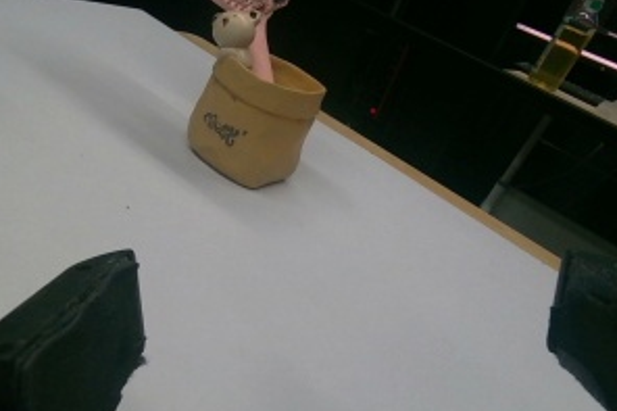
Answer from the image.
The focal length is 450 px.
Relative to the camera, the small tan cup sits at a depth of 29.7 cm.
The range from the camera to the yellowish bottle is 109.7 cm.
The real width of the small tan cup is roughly 7.6 cm.
